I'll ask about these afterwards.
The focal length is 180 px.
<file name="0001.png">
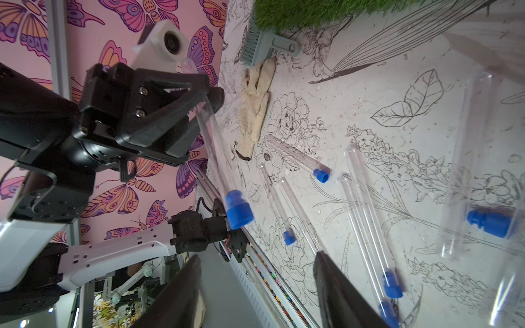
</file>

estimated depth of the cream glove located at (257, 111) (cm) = 39.9
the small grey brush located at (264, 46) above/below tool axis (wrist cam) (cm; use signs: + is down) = -11.4
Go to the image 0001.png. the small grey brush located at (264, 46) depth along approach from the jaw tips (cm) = 38.4
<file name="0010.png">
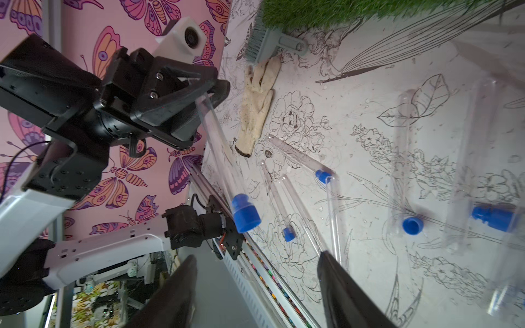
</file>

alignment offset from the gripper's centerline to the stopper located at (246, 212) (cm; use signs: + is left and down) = [+0.8, -0.9]
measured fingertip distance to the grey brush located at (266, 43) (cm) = 41.9
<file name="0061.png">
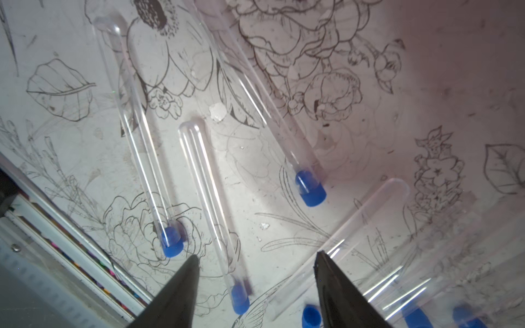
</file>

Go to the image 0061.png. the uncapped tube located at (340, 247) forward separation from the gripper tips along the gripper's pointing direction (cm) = 3.7
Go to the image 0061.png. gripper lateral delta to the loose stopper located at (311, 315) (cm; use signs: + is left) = -4.6
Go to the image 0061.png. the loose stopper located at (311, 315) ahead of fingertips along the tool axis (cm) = 2.7
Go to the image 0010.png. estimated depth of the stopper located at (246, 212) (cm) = 11.5
